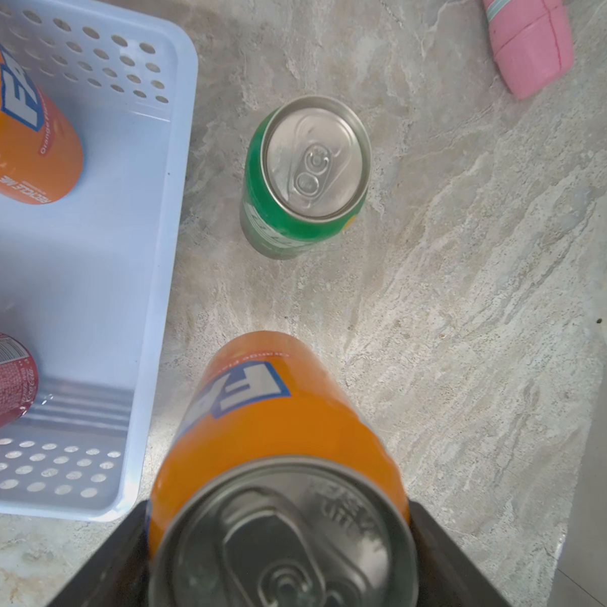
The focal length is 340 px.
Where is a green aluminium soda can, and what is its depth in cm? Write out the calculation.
Position in the image: (309, 155)
Edge pixels: (244, 171), (367, 185)
Apparent size = √((367 - 244)² + (185 - 171)²) = 124 px
Physical size ≈ 6.1 cm
Distance from the camera = focal length × physical size / apparent size = 340 × 6.1 / 124 = 16.7 cm
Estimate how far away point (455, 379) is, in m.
0.306
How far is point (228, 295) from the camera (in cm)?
27.3
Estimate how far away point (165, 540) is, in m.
0.070
